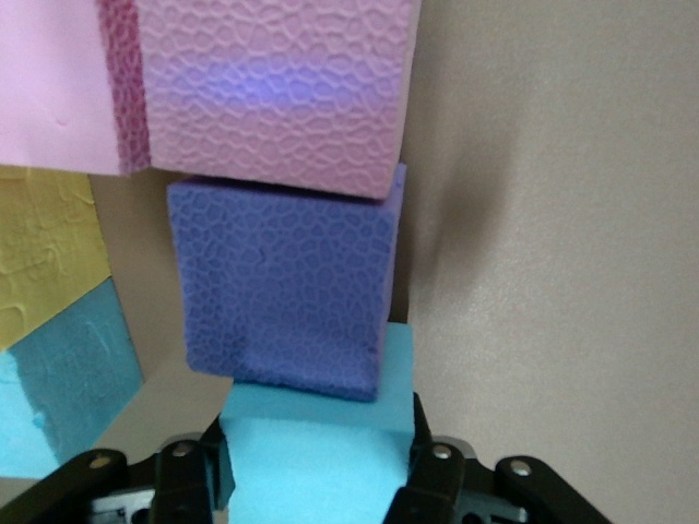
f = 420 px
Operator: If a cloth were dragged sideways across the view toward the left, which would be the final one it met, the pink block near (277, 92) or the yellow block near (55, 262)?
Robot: the yellow block
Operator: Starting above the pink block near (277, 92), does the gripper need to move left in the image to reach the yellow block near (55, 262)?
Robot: yes
